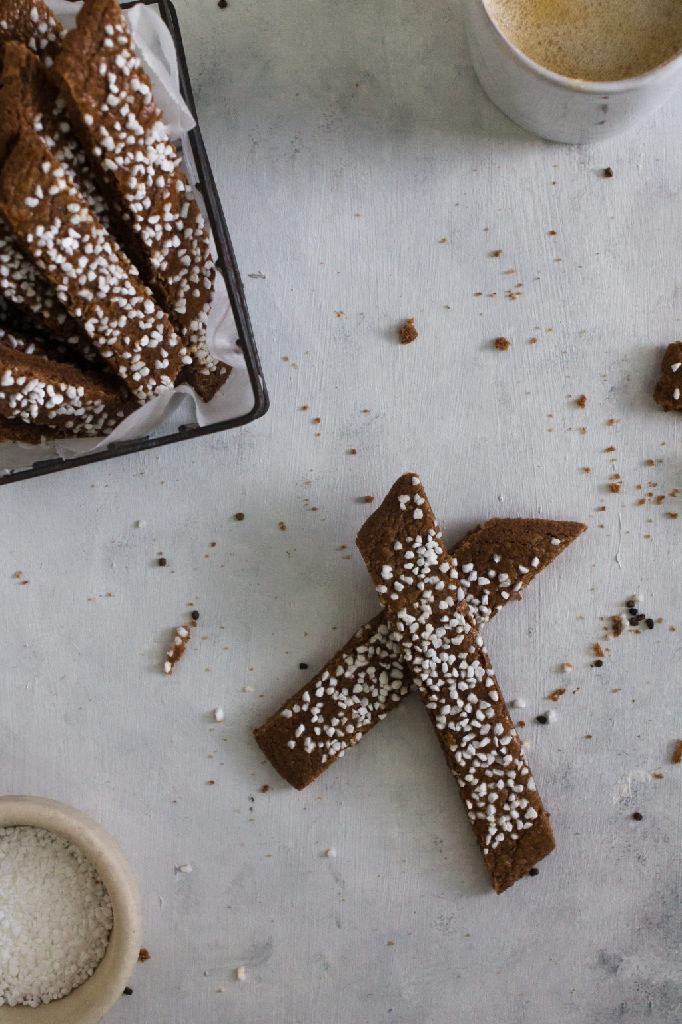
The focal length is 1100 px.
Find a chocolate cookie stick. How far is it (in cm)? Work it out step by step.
Location: (455, 680)
Opposite edges: (387, 496), (525, 873)
Size in pixels = sqrt((525 - 387)**2 + (873 - 496)**2) = 401 px
Actual size ~ 11.0 cm
Depth = focal length * actual size / size in pixels = 1100 * 11.0 / 401 = 30.2 cm
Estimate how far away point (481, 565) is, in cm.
30.4
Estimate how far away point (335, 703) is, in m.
0.31
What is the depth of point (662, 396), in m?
0.31
